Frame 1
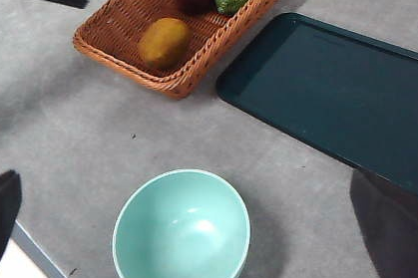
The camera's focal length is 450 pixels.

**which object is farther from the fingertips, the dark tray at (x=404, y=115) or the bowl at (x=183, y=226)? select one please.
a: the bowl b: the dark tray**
b

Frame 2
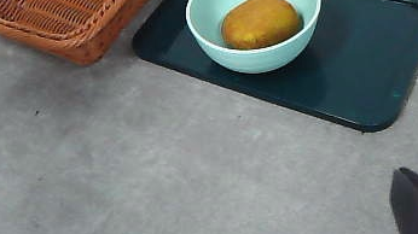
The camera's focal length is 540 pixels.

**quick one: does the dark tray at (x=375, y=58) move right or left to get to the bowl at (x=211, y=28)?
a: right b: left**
b

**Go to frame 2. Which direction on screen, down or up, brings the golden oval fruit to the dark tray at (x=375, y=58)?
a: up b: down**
b

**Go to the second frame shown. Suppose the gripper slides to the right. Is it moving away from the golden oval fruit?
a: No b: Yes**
a

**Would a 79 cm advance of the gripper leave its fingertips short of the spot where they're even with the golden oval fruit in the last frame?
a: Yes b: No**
b

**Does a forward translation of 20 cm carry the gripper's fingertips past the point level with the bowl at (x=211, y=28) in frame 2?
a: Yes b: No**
b

